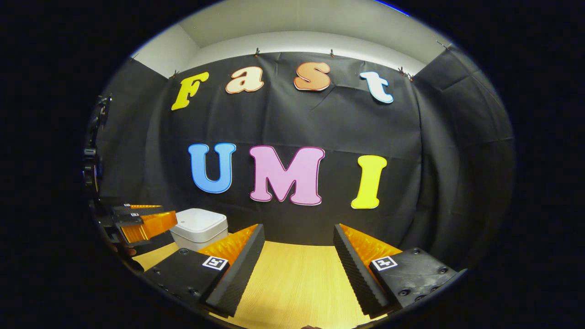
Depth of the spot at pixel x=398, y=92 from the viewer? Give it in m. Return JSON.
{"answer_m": 0.617}
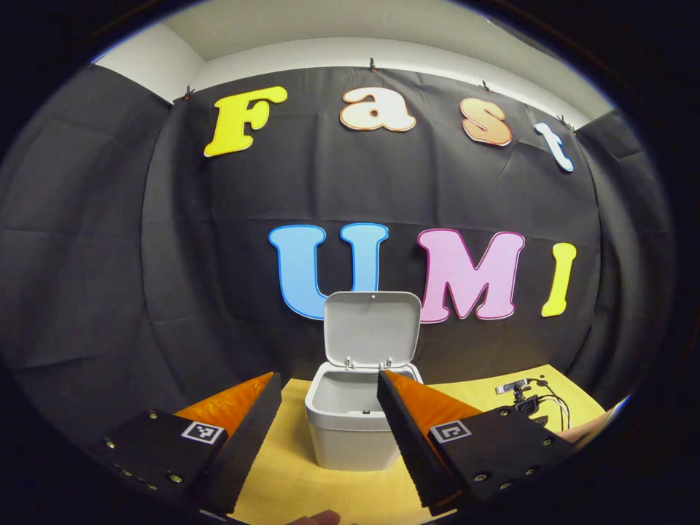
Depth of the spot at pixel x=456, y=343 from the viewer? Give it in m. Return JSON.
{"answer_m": 0.664}
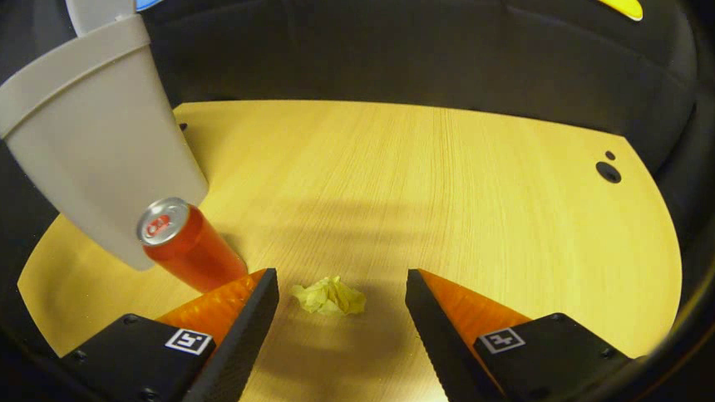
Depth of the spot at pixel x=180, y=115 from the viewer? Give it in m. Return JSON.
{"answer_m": 0.569}
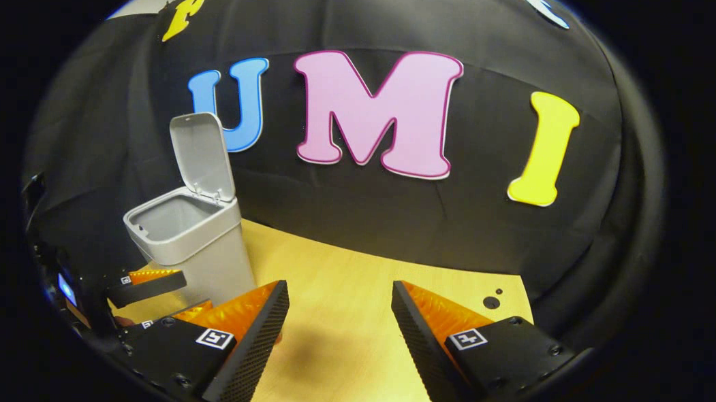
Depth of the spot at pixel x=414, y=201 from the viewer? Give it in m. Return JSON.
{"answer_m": 0.510}
